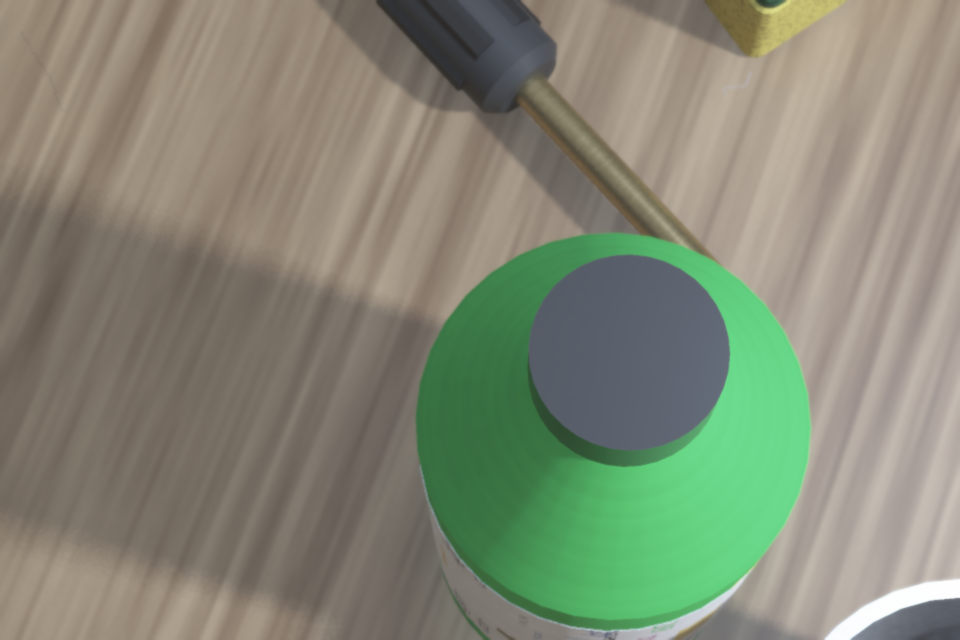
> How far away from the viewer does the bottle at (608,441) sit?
31.7cm
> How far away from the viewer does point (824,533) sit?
48.1cm
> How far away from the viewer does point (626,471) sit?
33.6cm
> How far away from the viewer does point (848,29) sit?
51.1cm
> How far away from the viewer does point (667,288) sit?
32.3cm
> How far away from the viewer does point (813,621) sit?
47.6cm
